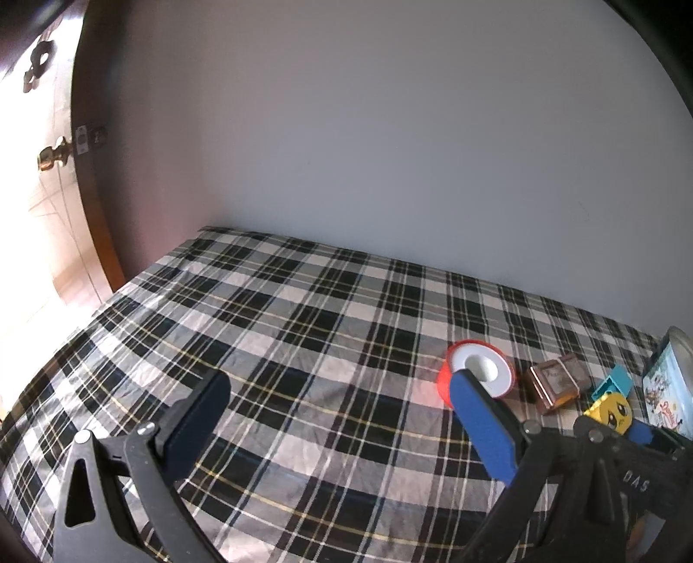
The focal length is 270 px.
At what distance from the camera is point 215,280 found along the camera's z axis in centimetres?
25.7

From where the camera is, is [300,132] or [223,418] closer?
[223,418]

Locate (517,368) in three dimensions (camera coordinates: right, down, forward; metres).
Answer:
(0.152, 0.064, 0.181)

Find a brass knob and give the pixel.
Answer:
[54, 154]

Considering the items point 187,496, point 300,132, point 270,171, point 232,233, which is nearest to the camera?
point 187,496

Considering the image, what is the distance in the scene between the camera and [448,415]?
0.151 m

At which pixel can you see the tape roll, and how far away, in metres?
(501, 374), 0.150 metres

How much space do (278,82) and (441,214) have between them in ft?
0.805

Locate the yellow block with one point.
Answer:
[612, 409]

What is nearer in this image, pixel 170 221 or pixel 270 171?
pixel 270 171

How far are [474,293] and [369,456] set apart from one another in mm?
211

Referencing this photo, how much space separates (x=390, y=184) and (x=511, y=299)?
192mm

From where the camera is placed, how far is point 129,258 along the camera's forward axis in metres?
0.529

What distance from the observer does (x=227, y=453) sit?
0.123m

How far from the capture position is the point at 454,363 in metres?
0.162

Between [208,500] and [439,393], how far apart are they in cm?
16.1

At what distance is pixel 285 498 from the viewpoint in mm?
106

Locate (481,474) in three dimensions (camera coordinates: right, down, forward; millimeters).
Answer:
(87, 110, 114)

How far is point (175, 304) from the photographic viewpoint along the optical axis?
223mm

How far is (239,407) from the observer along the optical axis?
0.490 ft
